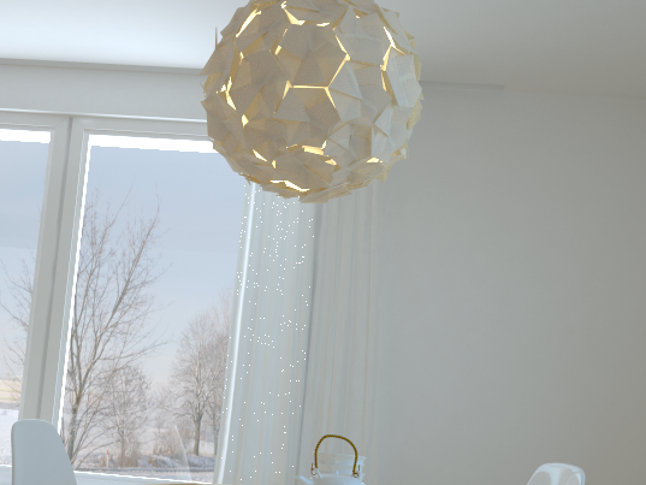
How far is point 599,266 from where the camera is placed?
5.31 metres

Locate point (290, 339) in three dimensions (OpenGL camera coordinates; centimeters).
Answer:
(-16, -47, -514)

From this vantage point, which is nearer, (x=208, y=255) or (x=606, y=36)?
(x=606, y=36)

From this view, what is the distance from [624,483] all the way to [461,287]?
1.19 meters

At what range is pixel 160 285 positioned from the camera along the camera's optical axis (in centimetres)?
540

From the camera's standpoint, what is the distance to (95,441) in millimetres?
5263

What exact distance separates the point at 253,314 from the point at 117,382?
0.78m

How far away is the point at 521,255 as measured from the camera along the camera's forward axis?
532 centimetres

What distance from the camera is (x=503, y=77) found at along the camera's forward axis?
207 inches

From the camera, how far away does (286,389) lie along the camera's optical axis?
5090 millimetres

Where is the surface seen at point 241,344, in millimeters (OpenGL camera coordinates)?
(-400, -499, -5168)

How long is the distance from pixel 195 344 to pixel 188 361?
9cm

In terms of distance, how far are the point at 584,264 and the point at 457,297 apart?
636mm

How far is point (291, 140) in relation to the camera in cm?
282

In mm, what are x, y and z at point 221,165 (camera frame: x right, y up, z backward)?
(-525, 399, -5504)

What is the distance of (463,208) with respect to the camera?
5.36 metres

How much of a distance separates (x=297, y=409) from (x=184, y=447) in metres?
0.63

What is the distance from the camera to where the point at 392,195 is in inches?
212

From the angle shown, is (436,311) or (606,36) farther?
(436,311)

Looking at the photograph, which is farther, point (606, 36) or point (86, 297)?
point (86, 297)

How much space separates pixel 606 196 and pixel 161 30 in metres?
2.32
